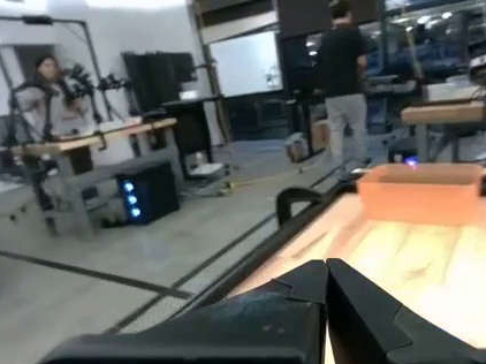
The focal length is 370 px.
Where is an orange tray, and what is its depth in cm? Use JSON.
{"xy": [426, 194], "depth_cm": 58.8}
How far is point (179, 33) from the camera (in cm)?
476.7
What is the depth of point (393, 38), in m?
4.184
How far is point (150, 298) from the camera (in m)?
2.095
